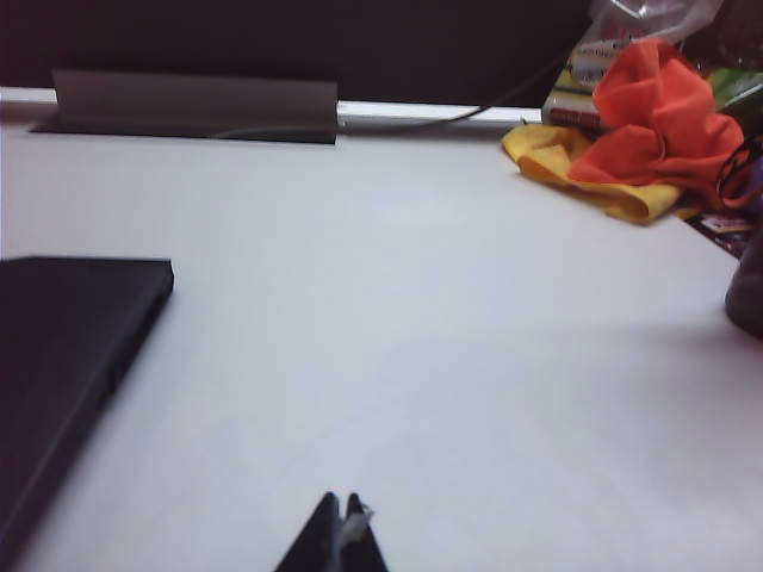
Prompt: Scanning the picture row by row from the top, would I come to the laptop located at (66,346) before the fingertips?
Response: yes

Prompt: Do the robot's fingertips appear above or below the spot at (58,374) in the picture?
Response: below

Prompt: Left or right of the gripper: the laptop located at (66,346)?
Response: left

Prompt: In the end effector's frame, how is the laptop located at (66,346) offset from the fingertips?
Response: 0.171 m left, 0.103 m down, 0.170 m forward

